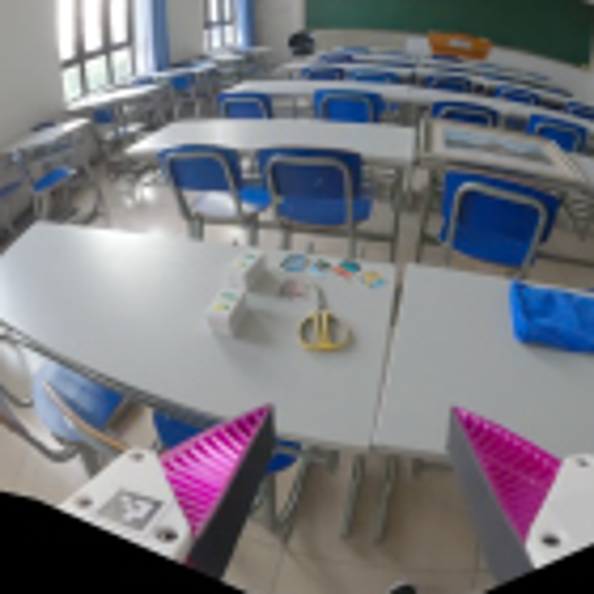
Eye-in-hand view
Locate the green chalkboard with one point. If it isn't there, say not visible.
<443, 2>
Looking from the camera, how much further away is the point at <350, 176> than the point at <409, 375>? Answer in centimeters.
65.8
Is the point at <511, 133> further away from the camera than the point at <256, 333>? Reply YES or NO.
YES
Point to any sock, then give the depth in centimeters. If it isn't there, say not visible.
not visible
